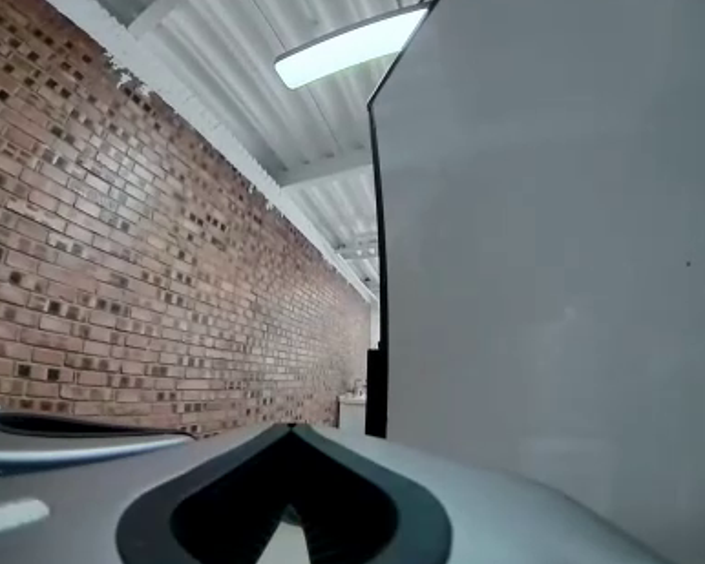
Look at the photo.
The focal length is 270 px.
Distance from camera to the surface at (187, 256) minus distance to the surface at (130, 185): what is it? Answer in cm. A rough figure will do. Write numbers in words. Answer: thirty-two centimetres
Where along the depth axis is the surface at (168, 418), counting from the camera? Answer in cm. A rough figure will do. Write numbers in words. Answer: one hundred five centimetres
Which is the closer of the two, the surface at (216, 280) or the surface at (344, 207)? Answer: the surface at (216, 280)
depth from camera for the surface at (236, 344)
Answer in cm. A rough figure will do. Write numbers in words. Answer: one hundred sixty-one centimetres
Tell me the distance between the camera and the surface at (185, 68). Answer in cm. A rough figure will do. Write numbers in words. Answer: one hundred forty centimetres
